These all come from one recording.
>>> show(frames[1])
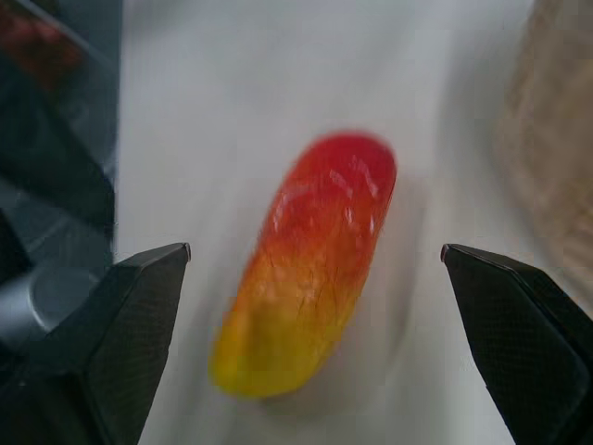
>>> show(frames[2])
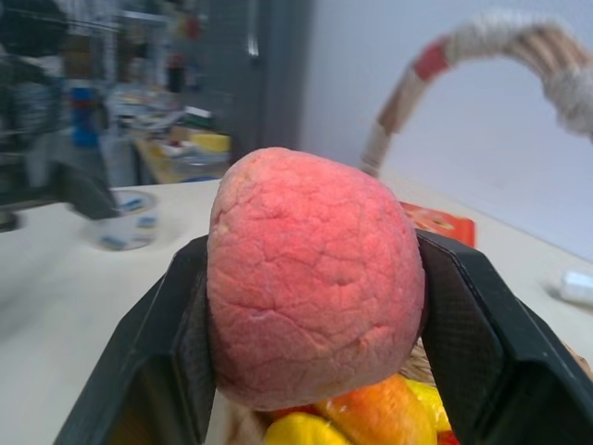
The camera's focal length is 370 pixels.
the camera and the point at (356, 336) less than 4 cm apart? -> no
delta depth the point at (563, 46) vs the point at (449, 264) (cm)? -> 5.8 cm
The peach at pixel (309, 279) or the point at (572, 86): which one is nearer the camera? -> the peach at pixel (309, 279)
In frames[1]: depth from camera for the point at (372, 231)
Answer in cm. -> 14.4 cm
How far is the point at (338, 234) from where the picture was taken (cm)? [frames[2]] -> 6.8 cm
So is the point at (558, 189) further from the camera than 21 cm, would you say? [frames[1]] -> no
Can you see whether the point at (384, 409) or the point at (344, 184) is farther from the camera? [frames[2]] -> the point at (384, 409)
